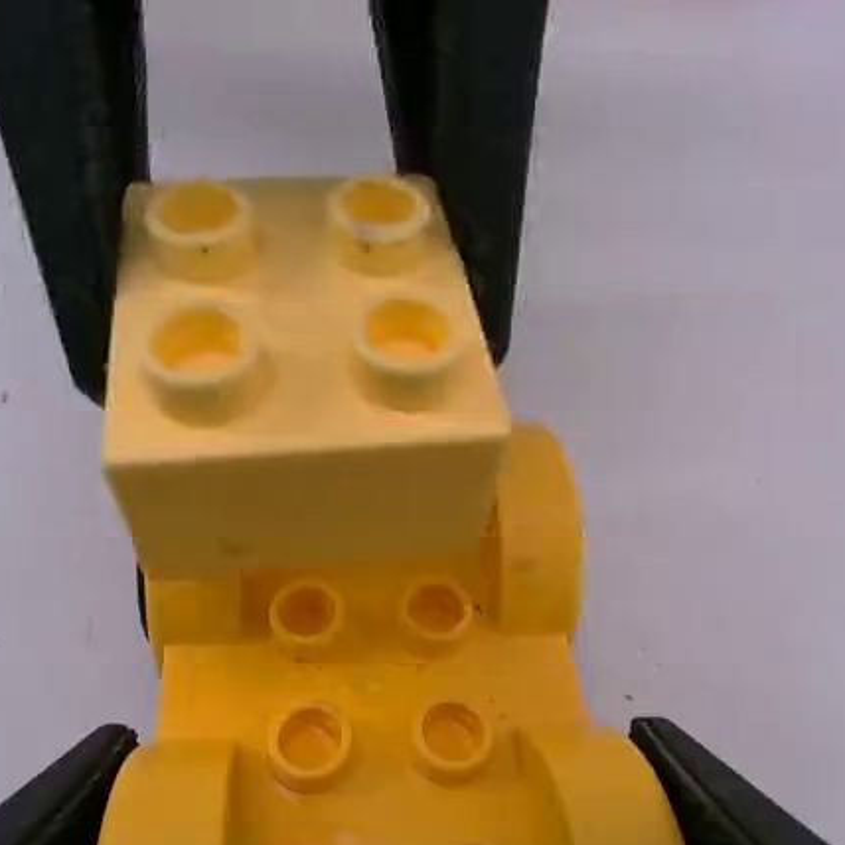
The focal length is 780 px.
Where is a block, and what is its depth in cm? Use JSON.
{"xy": [308, 415], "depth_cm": 6.2}
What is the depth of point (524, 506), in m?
0.098
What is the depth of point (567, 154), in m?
0.222
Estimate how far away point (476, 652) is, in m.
0.097
